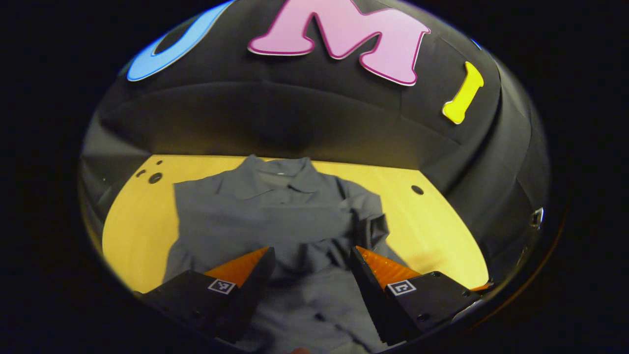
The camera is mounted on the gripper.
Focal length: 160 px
### how far away is the grey collared shirt at x=275, y=221 from the camera in this shot
Reply in plain English.
290mm from the camera.

### What distance is the black booth wall at x=295, y=118 from the camera at? Reply in plain English.
It's about 331mm away.

### The spot at x=364, y=198 — depth? Reply in plain English.
That's 362mm.

